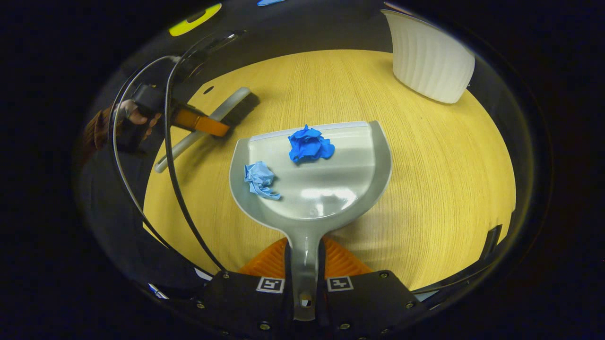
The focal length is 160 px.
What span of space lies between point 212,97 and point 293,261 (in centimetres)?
55.9

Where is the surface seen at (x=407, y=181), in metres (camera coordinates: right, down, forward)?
(0.143, 0.012, 0.171)

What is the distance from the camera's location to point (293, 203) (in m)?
0.18

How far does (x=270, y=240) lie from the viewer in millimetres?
185

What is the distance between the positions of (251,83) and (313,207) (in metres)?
0.41

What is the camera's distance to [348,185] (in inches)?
6.77

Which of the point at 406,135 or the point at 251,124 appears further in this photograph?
the point at 251,124

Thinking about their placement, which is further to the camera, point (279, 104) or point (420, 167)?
point (279, 104)

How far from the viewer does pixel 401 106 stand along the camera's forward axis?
21.1 cm

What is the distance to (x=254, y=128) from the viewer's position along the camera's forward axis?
26.7cm

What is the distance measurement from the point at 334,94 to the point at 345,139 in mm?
138

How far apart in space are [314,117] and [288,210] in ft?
0.57

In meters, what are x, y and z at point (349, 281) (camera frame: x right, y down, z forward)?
(0.027, 0.071, 0.064)

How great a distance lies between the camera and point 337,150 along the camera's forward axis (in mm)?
188

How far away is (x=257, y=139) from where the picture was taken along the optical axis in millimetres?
217

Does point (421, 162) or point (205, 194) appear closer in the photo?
point (421, 162)

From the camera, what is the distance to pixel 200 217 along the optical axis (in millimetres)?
227

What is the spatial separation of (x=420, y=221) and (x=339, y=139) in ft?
0.56

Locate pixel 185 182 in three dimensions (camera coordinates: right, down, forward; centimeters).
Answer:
(-27.0, 2.4, 27.0)

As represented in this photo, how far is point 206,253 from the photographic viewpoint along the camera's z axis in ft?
0.66

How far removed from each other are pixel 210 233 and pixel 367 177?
270 millimetres
